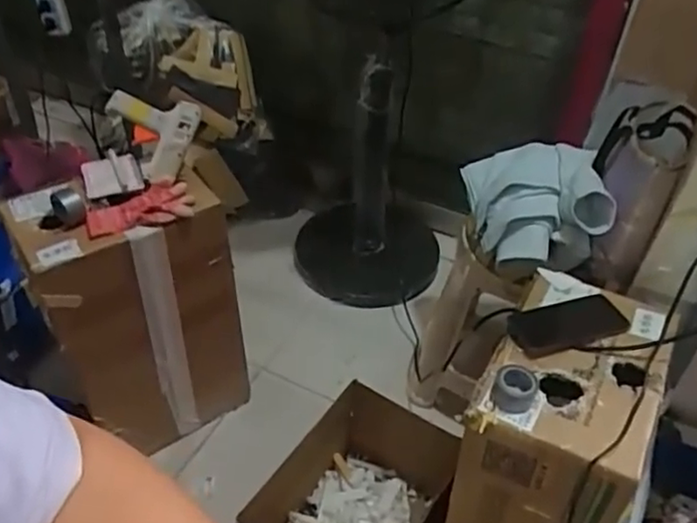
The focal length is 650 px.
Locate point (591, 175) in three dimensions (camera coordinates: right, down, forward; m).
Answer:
(0.442, -0.157, 1.178)

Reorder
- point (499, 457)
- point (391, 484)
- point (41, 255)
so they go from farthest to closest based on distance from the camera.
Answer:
1. point (391, 484)
2. point (41, 255)
3. point (499, 457)

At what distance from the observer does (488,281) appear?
124.7cm

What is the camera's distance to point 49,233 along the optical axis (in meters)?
1.069

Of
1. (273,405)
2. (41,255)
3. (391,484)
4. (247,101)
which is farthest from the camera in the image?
(247,101)

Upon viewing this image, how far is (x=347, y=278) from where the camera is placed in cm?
179.5

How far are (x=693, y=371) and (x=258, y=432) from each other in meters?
0.921

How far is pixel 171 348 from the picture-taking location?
1202 millimetres

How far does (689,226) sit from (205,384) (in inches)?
41.10

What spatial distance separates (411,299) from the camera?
1771 millimetres

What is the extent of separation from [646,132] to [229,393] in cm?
103.3

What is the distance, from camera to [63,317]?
108.3 cm

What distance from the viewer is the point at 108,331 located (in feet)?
3.705

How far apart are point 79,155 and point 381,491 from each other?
3.732 feet

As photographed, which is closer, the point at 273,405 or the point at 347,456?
the point at 347,456

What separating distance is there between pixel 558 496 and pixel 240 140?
1395mm

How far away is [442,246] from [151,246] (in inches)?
42.41

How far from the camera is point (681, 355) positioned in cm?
107.4

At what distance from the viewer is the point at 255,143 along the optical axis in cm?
192.9

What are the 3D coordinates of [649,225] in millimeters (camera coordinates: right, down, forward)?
(533, -64, 1147)

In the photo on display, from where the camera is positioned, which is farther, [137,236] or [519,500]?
[137,236]

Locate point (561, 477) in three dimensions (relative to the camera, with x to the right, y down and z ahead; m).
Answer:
(0.265, 0.269, 0.807)

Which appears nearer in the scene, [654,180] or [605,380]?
[605,380]
